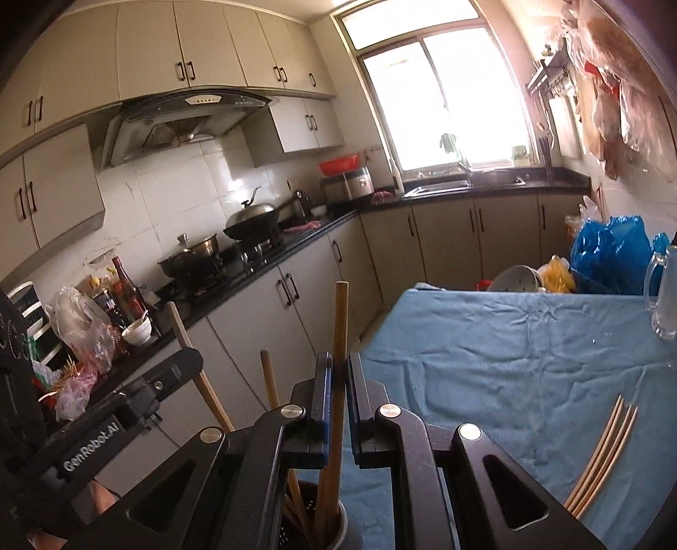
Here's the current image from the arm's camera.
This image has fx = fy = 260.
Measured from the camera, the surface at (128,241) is 96.9 cm away.
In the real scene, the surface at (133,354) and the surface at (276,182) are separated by 152.3 cm, point to point.
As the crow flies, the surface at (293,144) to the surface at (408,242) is 96.3 cm.
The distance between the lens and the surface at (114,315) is 66.5 cm.
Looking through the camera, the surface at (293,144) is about 145.6 cm away.
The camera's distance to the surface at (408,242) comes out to 152.4 cm.
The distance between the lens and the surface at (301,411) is 7.8 cm.
